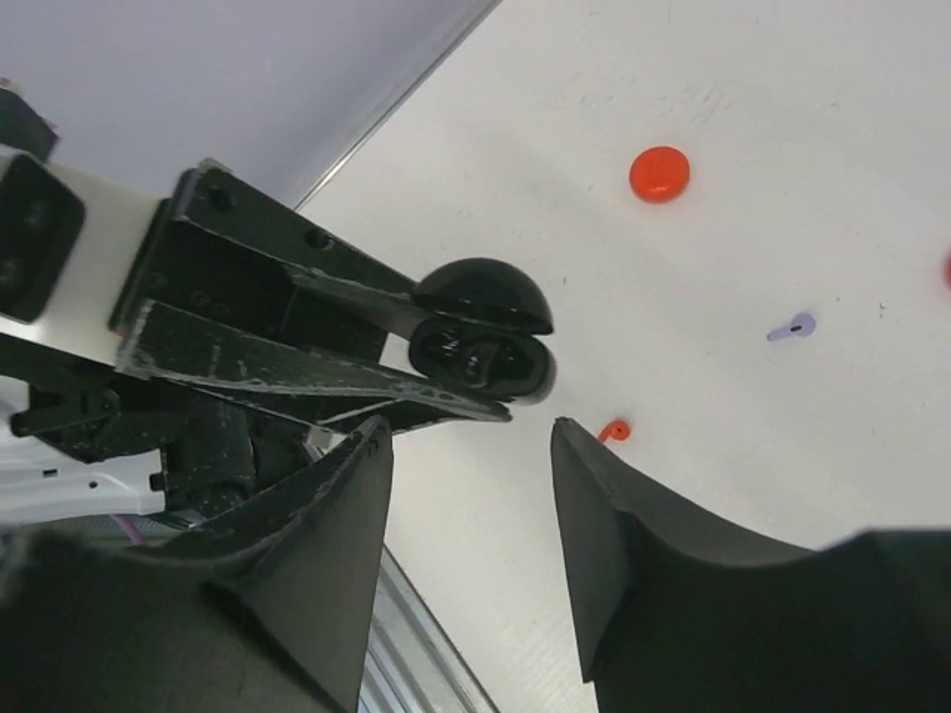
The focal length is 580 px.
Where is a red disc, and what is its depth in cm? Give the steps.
Location: (657, 174)
Edges: (629, 174), (690, 174)
Size in pixels = 690 - 629 = 61 px
Real size ≈ 4.9 cm
Depth = focal length × real size / size in pixels = 580 × 4.9 / 61 = 46.6 cm
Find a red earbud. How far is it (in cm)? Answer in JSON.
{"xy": [612, 431], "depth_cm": 45.1}
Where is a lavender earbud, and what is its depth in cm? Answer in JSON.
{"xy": [791, 329], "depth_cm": 42.4}
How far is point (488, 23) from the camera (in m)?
0.617
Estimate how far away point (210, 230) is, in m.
0.185
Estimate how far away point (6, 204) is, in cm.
14.9
